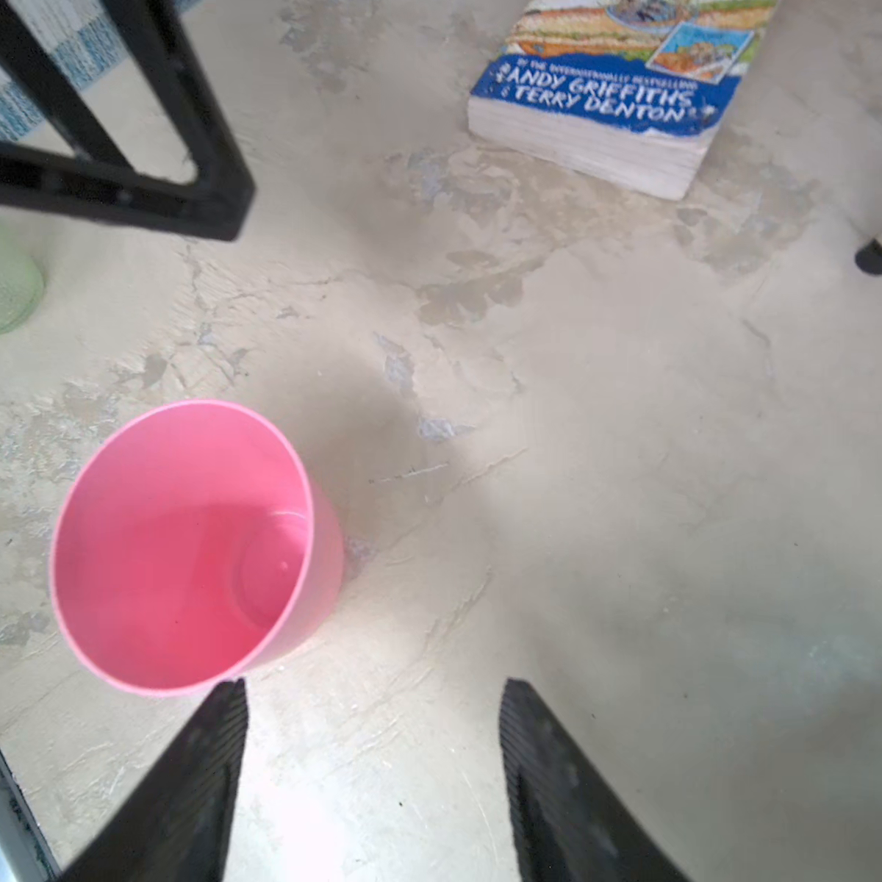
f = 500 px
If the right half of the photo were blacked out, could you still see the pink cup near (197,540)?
yes
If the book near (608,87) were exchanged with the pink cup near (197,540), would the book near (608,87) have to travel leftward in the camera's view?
yes
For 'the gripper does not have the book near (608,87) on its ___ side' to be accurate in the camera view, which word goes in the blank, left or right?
left
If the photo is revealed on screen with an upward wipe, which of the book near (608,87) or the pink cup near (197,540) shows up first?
the pink cup
